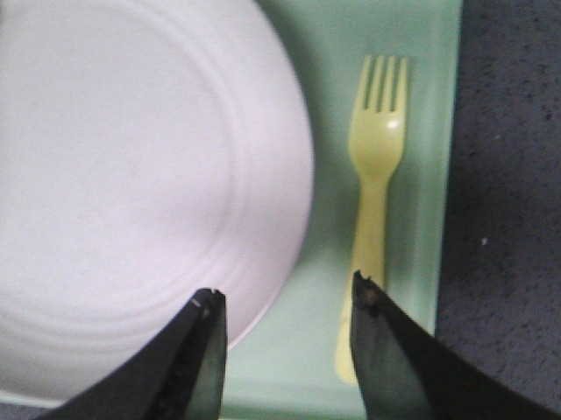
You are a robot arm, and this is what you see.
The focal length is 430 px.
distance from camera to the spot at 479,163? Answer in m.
Approximately 0.209 m.
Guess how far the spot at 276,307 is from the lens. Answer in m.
Approximately 0.217 m.
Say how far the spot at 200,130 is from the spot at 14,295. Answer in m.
Approximately 0.126 m.
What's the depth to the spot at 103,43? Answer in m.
Approximately 0.207 m.
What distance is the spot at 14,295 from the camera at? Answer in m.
Approximately 0.219 m.
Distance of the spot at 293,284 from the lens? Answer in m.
Approximately 0.216 m.
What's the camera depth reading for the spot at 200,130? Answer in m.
Approximately 0.209 m.
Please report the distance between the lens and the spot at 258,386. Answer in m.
Approximately 0.221 m.
